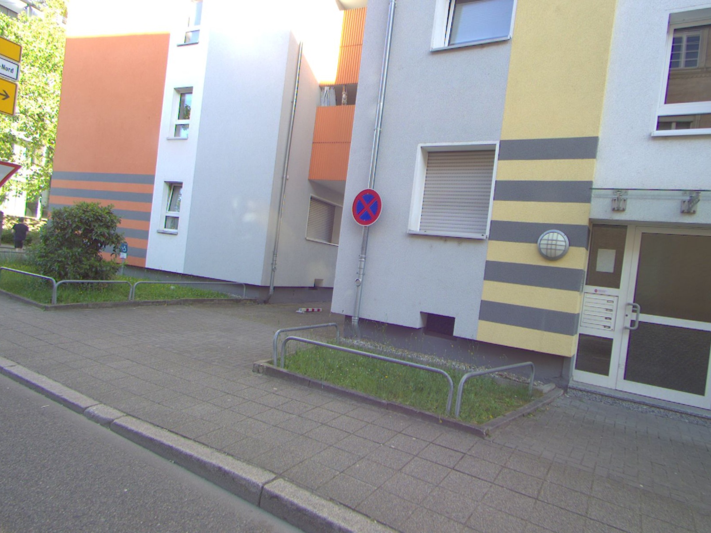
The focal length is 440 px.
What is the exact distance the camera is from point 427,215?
7.11 metres

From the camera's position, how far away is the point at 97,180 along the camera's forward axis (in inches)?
602

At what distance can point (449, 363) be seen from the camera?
6.42m

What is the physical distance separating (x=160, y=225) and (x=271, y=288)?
452 centimetres

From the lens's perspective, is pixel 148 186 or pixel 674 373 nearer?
pixel 674 373

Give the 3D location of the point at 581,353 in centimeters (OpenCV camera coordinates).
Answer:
(311, 115, 590)

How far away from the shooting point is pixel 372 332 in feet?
24.1

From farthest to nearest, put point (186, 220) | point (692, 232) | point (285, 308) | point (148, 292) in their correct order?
point (186, 220) > point (285, 308) > point (148, 292) > point (692, 232)

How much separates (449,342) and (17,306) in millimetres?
7778

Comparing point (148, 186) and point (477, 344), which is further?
point (148, 186)

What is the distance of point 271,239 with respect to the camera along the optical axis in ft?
39.7

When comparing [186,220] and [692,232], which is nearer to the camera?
[692,232]

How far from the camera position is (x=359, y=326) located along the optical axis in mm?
7379

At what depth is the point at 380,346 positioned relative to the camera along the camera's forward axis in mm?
7094

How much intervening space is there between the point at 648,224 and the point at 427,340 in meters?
3.36

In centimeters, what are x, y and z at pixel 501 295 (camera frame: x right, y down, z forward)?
(207, 39, 613)

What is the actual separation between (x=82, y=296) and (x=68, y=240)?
1.51 m

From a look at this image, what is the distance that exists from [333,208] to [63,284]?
8.37m

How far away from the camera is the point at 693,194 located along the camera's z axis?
194 inches

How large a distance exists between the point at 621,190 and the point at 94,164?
16.1 m

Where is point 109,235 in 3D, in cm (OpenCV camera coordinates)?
(-524, -63, 956)

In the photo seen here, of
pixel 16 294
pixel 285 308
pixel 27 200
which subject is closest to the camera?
pixel 16 294

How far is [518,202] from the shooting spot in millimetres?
6028
